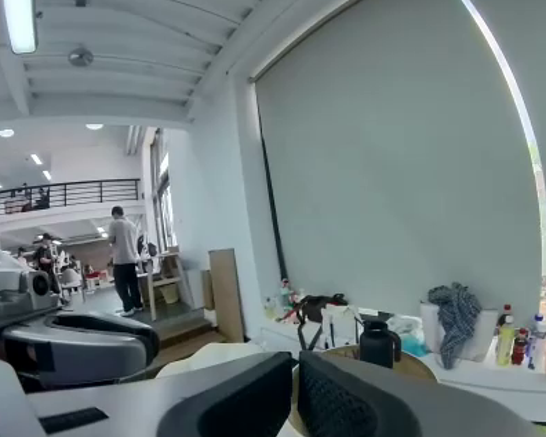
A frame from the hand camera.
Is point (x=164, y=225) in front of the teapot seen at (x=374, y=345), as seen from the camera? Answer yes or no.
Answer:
No
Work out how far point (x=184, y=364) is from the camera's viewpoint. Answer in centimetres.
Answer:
95.8 centimetres
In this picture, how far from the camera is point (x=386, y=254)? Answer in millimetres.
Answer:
1028 millimetres
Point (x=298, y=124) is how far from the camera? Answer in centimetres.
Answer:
150.9 centimetres
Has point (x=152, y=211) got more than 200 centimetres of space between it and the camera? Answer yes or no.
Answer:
Yes
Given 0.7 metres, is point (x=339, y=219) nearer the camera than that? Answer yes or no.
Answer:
No
